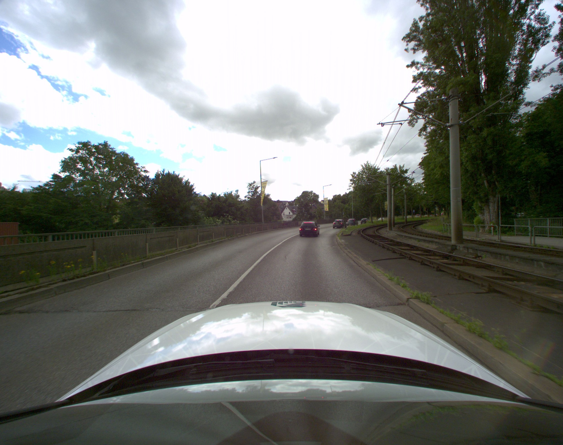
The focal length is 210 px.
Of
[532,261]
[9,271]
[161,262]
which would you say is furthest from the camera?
[161,262]

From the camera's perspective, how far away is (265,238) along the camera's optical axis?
1801 cm

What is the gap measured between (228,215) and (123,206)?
1365cm

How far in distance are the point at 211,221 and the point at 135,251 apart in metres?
19.9

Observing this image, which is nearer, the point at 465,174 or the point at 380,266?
the point at 380,266

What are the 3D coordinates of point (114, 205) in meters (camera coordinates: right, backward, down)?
(-22.00, -27.17, -2.08)

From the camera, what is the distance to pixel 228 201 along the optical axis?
31564 mm

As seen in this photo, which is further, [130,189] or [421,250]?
[130,189]

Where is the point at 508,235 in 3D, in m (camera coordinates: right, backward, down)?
(15.67, -14.79, 0.99)

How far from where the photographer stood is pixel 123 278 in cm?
577

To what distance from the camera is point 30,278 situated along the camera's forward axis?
13.7ft

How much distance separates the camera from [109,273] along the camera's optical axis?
18.8ft

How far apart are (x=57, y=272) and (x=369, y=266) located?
7983 mm

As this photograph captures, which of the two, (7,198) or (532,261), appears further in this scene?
(7,198)

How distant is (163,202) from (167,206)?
2.03ft

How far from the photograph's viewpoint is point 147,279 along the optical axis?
5610 mm

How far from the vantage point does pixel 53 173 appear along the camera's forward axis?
2273cm

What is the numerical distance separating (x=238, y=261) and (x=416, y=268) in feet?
19.3

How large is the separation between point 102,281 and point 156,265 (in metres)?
1.91

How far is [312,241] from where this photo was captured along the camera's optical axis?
1592 cm

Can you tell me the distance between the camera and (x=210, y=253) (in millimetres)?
10026

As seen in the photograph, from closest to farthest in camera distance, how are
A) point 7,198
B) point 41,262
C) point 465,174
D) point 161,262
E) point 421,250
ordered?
1. point 41,262
2. point 161,262
3. point 421,250
4. point 465,174
5. point 7,198

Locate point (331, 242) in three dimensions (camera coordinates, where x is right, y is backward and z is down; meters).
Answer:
(3.27, -14.85, 1.49)
